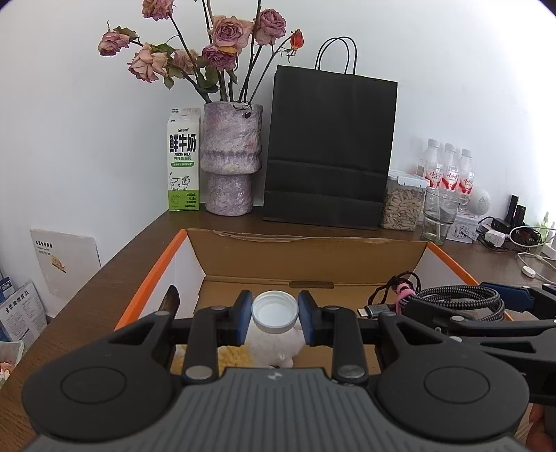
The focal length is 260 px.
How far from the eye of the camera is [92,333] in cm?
21.5

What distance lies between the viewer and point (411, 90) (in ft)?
1.76

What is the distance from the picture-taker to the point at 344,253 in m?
0.33

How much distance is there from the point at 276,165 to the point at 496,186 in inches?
28.69

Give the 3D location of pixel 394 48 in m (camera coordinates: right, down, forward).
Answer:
(0.305, -0.473, 0.494)

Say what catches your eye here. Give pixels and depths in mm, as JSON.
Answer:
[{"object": "milk carton", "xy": [183, 160], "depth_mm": 540}, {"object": "white bottle cap", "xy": [275, 311], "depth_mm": 133}, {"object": "open cardboard box", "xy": [313, 257], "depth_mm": 327}, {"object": "black paper bag", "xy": [330, 150], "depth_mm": 509}, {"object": "white soft toy", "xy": [278, 348], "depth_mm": 195}]

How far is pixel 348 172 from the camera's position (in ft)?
1.71

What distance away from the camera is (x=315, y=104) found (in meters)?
0.48

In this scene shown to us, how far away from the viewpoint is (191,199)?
57.8 cm

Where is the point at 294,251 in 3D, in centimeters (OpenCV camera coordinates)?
(2.3, 2.3, 32.3)

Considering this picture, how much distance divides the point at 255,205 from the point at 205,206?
0.12m

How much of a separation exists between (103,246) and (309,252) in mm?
770

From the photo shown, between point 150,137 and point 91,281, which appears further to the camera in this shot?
point 150,137

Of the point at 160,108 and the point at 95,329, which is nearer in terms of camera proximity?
the point at 95,329

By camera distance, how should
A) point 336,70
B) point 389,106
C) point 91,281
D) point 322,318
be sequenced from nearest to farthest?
point 322,318, point 91,281, point 389,106, point 336,70

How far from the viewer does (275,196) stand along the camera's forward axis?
545 mm

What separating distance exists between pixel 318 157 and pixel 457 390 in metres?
0.51

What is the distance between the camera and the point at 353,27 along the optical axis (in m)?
0.48
